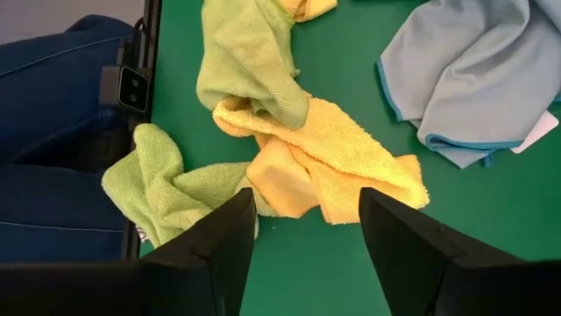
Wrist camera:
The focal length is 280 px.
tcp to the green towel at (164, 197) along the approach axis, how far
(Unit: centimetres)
Around 16.0 cm forward.
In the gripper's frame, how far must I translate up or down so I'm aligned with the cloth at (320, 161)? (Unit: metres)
In the gripper's frame, the vertical correction needed to align with the cloth at (320, 161) is 0.045 m down.
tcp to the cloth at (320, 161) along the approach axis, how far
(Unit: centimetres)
Around 16.5 cm forward.
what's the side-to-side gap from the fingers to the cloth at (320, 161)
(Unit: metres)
Probably 0.028 m to the right.
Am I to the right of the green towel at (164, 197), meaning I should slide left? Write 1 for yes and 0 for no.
1
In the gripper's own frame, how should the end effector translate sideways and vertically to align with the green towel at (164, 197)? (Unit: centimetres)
Move the gripper 13.0 cm to the left and 8.3 cm down.
